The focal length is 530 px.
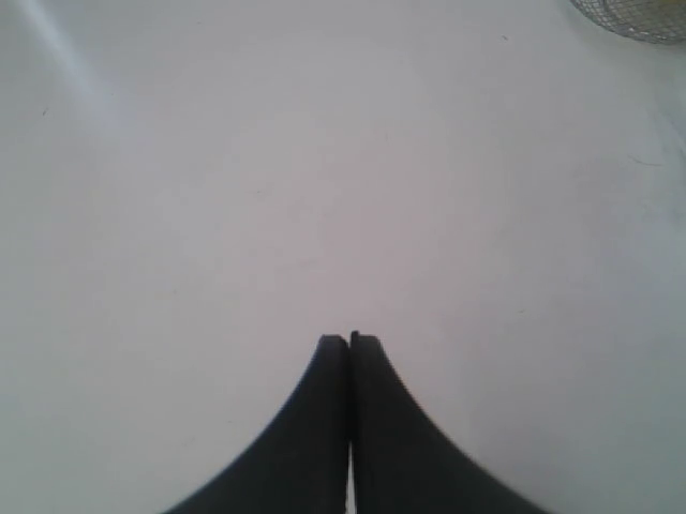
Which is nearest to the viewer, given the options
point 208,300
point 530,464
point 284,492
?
point 284,492

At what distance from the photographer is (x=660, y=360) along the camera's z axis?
209mm

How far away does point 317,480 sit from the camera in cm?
6.5

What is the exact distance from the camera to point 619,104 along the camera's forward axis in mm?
305

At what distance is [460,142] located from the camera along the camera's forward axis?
12.28 inches

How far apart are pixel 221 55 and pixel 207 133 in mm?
101

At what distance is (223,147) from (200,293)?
0.119 metres

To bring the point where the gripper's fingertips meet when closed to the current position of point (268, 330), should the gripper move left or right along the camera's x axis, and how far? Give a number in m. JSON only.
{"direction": "left", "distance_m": 0.037}

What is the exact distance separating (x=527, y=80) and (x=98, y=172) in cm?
29.2

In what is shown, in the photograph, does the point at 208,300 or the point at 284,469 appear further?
the point at 208,300

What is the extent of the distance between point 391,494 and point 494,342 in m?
0.176

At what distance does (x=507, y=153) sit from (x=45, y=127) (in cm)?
34.9

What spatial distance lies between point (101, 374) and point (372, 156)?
0.187 meters

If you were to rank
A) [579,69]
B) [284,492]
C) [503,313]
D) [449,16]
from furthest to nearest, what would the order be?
[449,16] → [579,69] → [503,313] → [284,492]

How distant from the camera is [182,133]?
0.375m

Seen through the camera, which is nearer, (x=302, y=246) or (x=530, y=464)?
(x=530, y=464)

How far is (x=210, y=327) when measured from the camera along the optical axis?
262 millimetres

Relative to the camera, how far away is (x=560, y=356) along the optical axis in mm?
218

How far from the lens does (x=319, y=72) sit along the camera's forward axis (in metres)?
0.390

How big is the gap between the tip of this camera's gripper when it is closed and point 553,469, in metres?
0.117

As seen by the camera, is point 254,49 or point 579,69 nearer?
point 579,69

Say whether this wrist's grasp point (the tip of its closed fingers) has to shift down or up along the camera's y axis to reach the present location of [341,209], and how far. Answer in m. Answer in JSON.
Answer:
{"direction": "up", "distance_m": 0.045}

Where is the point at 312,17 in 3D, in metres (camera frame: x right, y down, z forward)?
(-0.024, -0.181, 0.444)

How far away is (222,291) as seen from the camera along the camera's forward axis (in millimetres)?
275

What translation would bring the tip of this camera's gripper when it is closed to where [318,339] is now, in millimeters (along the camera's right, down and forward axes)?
(-12, 18, 126)

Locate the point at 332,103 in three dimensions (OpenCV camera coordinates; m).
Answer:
(-0.006, -0.089, 0.362)

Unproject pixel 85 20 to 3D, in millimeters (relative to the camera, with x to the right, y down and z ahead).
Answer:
(-256, -212, 533)
